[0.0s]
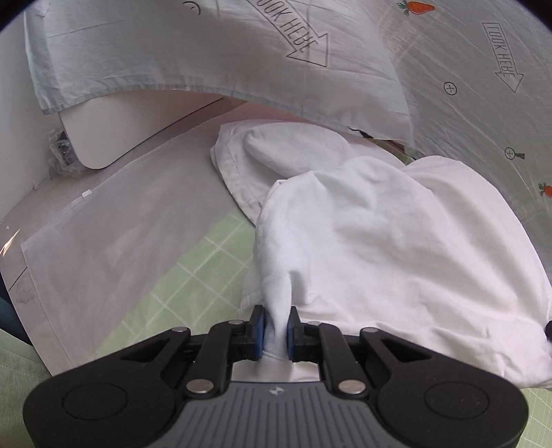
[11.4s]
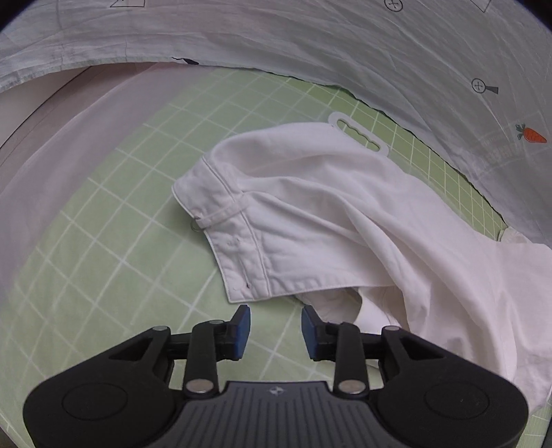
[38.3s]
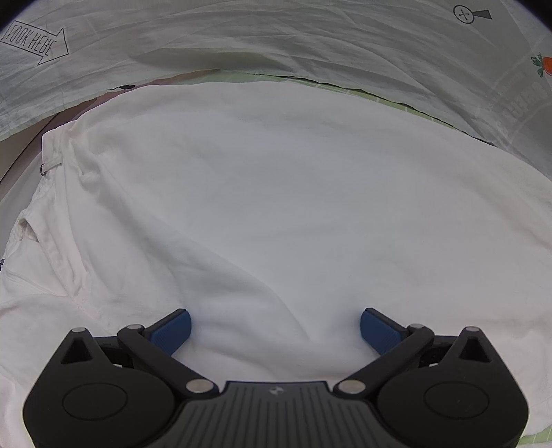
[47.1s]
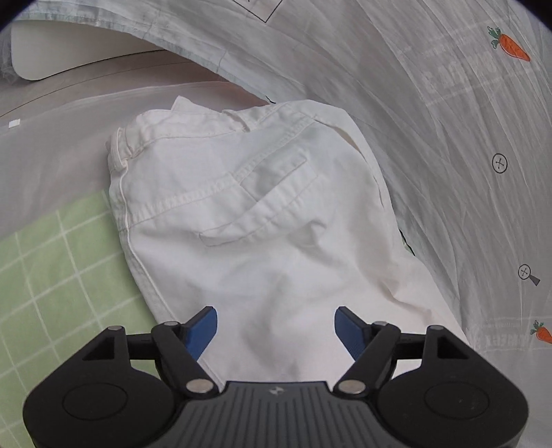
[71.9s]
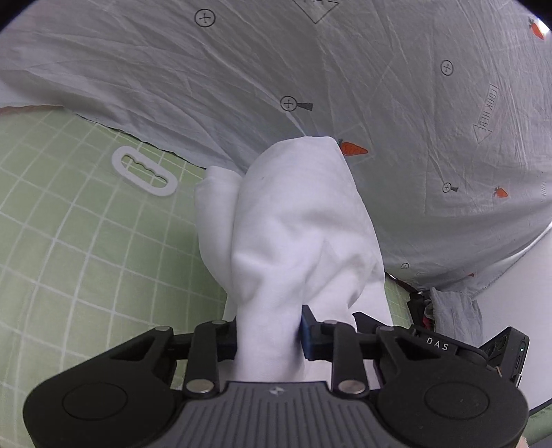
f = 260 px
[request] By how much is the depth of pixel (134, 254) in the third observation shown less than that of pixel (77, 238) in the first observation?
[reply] 12.5 centimetres
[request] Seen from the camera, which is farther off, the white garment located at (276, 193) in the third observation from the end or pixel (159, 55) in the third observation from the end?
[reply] Pixel (159, 55) in the third observation from the end
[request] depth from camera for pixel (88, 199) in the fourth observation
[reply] 17.3 centimetres
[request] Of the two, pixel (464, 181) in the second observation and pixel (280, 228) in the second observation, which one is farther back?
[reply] Pixel (464, 181) in the second observation
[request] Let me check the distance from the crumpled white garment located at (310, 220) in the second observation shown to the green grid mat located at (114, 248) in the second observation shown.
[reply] 16.4 centimetres
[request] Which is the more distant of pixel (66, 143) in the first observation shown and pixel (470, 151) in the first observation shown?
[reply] Pixel (470, 151) in the first observation shown
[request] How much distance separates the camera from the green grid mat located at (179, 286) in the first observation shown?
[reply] 26.8 centimetres
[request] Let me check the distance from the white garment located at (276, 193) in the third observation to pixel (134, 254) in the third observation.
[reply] 10.5 centimetres
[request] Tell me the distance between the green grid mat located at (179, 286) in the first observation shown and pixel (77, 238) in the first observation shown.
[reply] 17.1 centimetres
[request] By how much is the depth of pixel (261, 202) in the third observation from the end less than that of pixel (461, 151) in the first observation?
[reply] 23.5 centimetres
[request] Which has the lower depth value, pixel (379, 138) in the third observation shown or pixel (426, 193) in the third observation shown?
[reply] Pixel (426, 193) in the third observation shown
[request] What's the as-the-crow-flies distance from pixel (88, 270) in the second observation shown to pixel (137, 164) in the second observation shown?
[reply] 11.7 centimetres
